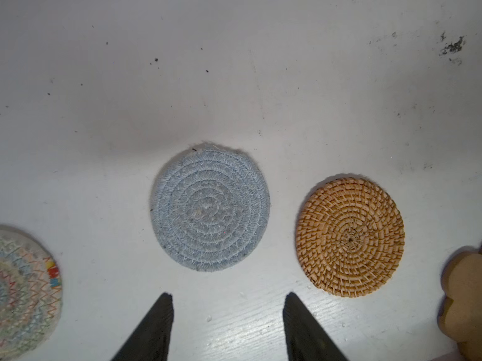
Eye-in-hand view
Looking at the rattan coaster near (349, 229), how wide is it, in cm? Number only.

11

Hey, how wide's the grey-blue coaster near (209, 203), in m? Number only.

0.11

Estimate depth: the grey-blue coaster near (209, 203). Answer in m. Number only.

0.19

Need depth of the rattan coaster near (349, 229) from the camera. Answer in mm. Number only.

201

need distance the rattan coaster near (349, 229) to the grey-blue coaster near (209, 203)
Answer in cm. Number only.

14

